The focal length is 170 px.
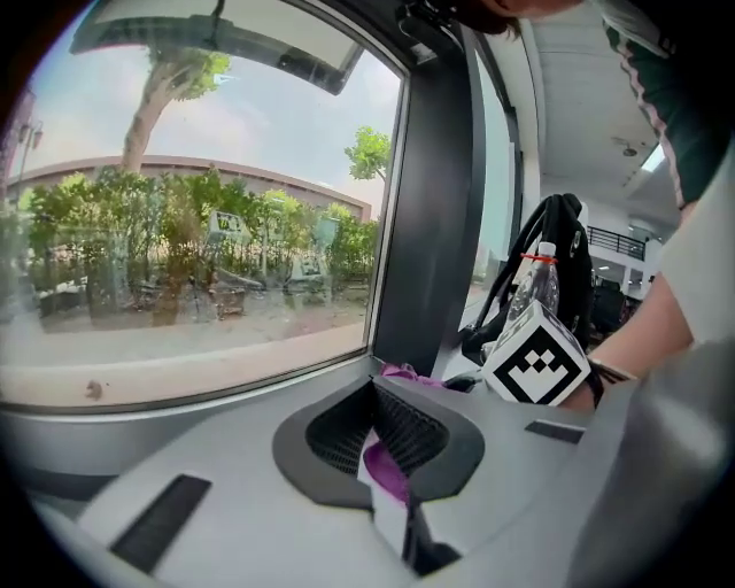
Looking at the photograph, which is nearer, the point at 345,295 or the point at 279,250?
the point at 279,250

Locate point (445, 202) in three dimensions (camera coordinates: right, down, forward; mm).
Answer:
(97, -114, 195)

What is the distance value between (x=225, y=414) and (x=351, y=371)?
0.567 ft

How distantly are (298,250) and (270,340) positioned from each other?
122mm

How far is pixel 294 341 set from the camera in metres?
0.23

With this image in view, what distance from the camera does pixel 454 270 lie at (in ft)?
0.64

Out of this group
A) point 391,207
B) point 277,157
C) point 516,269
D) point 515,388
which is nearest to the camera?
point 515,388

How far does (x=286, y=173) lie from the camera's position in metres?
0.17

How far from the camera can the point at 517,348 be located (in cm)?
9.7

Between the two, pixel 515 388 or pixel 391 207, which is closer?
pixel 515 388

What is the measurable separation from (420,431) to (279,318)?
20.2 centimetres

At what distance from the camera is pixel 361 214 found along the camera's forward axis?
24.7cm

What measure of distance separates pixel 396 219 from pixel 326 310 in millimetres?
174

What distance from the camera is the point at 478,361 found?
38.7 centimetres

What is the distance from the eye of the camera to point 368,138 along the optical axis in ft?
0.73

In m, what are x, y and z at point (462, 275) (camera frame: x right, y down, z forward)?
(0.119, -0.022, 0.204)

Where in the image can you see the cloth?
(405, 373)

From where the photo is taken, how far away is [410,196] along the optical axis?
230mm
